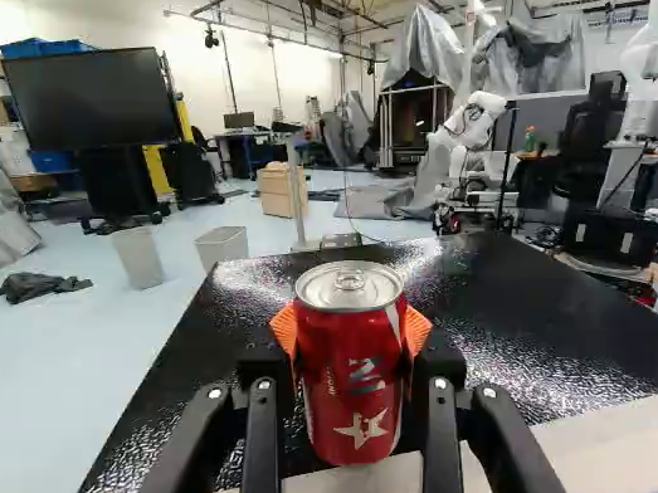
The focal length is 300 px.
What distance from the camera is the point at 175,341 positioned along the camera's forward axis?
28.7 cm

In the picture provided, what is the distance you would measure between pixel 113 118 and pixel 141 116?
0.28 metres

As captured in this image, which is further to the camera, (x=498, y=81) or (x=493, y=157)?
(x=498, y=81)

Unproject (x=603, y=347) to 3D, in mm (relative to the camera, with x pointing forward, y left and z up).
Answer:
(222, -225, -83)

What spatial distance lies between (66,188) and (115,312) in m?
4.41

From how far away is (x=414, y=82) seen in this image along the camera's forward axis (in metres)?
4.60

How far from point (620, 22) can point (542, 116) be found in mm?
5632

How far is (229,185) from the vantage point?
6292 mm

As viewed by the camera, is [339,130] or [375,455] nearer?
[375,455]

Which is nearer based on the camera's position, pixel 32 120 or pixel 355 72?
pixel 32 120

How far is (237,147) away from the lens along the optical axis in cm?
673.9

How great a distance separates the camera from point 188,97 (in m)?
6.23

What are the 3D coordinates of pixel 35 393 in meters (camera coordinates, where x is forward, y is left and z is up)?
(1.370, 1.277, -0.643)

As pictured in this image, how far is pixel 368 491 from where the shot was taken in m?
0.15

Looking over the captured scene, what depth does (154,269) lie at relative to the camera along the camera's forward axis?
88.09 inches

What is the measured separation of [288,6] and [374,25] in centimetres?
207.9

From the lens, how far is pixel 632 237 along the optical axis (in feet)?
3.57

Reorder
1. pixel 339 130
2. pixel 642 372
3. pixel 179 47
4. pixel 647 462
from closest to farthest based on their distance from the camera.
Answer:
pixel 647 462
pixel 642 372
pixel 179 47
pixel 339 130

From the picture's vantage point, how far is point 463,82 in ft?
10.05

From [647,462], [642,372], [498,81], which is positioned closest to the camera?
[647,462]

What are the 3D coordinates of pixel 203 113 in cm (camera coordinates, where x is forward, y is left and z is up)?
(650.7, 254.0, 269.3)

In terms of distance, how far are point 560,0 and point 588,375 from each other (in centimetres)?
902.3

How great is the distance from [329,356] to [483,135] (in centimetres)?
247.1
